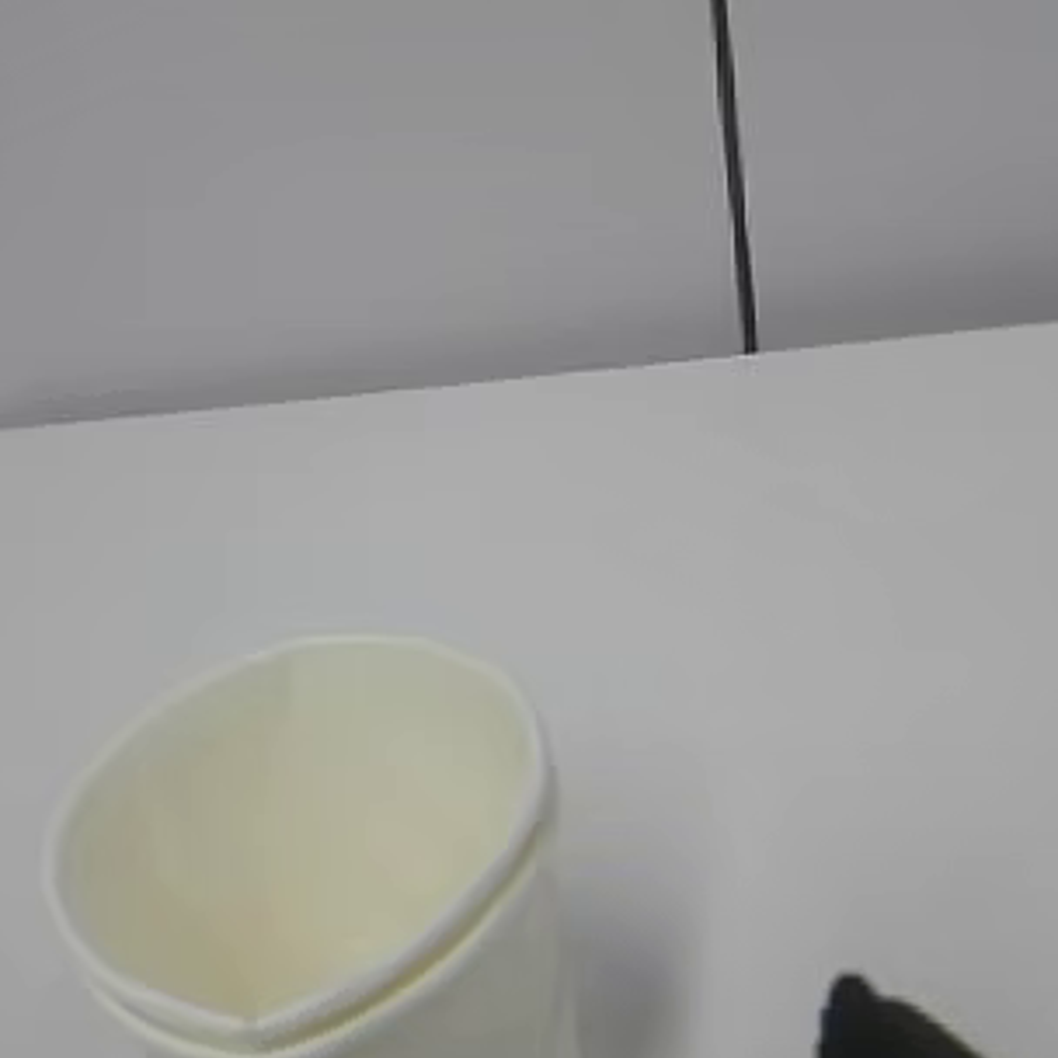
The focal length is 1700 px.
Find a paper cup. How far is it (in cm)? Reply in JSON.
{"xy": [304, 889], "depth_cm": 25.4}
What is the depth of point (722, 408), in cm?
46.5
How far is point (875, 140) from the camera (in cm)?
45.8
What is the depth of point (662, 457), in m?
0.450
